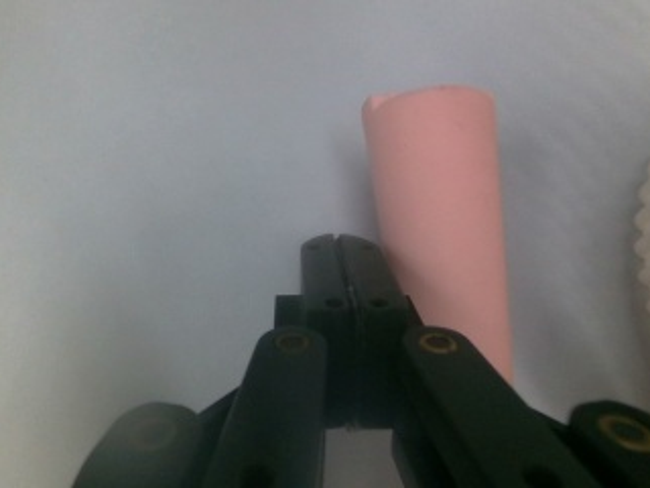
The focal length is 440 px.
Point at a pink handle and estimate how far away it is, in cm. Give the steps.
Location: (443, 218)
Edge pixels: (383, 240), (503, 231)
Size in pixels = sqrt((503 - 383)**2 + (240 - 231)**2) = 120 px
True size ~ 2.2 cm
Depth = focal length * true size / size in pixels = 440 * 2.2 / 120 = 8.1 cm
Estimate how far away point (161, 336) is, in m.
0.124
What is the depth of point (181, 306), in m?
0.125
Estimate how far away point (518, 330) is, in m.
0.113
